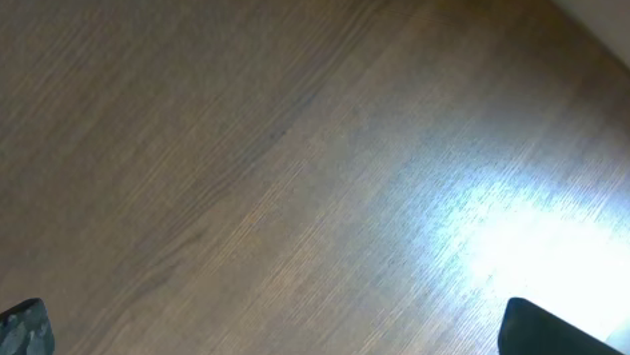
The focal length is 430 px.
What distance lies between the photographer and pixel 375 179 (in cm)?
40.5

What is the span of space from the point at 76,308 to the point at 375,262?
10.62 inches

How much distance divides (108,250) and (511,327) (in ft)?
1.152

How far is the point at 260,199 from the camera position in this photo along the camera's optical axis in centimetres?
38.7

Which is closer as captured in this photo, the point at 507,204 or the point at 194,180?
the point at 194,180

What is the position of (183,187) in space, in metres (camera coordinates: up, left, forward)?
(-0.009, 0.116, 0.374)

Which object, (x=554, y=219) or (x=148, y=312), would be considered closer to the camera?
(x=148, y=312)

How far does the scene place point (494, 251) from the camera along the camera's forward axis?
16.96 inches

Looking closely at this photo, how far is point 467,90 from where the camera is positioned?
415mm

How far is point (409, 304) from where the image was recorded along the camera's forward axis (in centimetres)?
41.9

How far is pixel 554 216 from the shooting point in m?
0.440

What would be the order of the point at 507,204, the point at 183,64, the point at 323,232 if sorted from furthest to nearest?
1. the point at 507,204
2. the point at 323,232
3. the point at 183,64

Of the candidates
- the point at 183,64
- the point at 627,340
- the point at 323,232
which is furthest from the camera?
the point at 627,340

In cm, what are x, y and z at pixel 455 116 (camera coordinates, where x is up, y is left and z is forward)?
(5.7, -13.1, 41.5)

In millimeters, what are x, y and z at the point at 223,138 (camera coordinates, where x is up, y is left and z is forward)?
(35, 81, 378)

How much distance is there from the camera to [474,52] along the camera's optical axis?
41.4cm

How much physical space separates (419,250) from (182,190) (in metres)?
0.226

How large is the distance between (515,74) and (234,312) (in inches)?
13.58

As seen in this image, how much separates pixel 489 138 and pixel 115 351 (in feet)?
1.291

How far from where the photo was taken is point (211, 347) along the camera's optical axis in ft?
1.273

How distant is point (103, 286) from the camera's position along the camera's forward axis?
367 mm

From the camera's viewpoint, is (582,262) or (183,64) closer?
(183,64)

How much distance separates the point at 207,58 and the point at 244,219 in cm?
14.7
